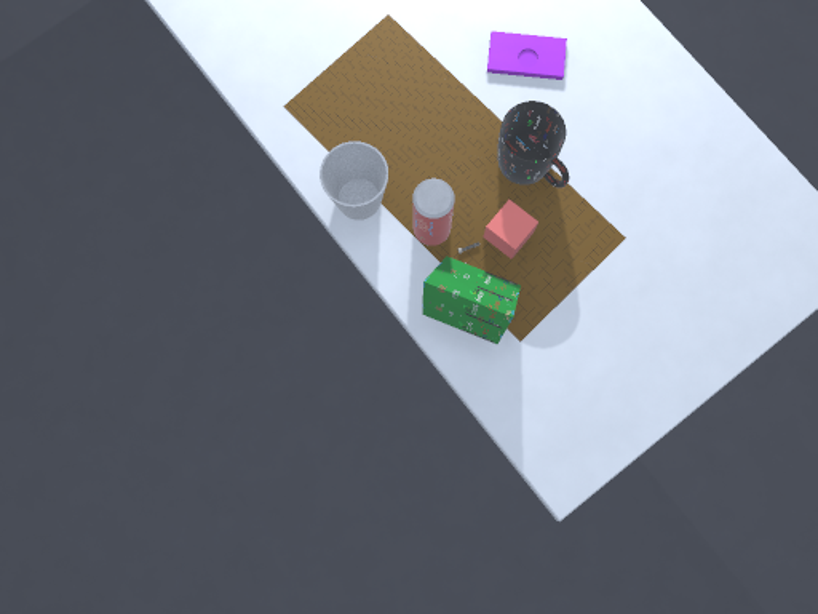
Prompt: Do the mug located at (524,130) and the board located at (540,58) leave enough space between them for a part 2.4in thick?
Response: yes

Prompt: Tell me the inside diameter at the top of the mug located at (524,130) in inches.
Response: about 3.3in

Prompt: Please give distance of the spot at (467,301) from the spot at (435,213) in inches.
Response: about 5.4in

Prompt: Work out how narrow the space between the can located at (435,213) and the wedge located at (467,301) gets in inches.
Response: about 0.8in

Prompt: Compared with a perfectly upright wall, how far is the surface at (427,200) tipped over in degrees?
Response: about 89°

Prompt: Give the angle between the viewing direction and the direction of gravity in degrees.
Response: about 12°

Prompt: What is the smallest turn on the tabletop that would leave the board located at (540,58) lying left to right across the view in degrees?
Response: about 6°

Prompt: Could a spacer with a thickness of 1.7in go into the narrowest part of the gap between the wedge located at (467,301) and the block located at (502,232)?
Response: no

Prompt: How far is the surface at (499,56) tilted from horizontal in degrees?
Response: about 0°

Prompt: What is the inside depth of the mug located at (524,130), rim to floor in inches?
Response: about 3.7in

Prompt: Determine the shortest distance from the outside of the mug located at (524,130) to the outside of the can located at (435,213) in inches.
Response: about 3.8in

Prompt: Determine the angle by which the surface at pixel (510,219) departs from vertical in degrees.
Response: about 90°

